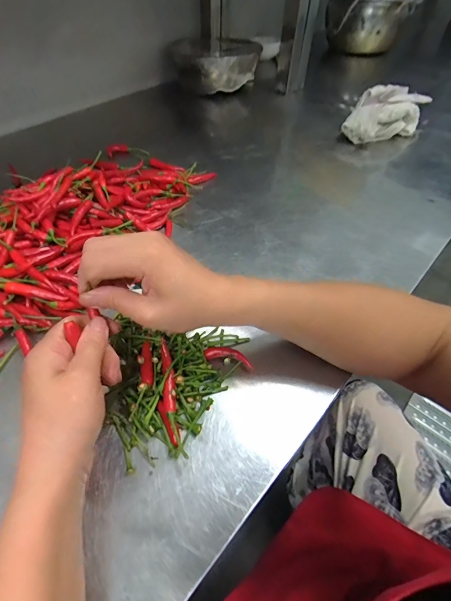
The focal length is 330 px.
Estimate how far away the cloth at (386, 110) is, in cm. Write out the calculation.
Opposite edges: (341, 131), (432, 99)
Real span ≈ 19.8 cm
Span in pixels = √((432 - 341)² + (131 - 99)²) = 96 px
Distance from the camera = focal length × real span / span in pixels = 330 × 19.8 / 96 = 68.1 cm
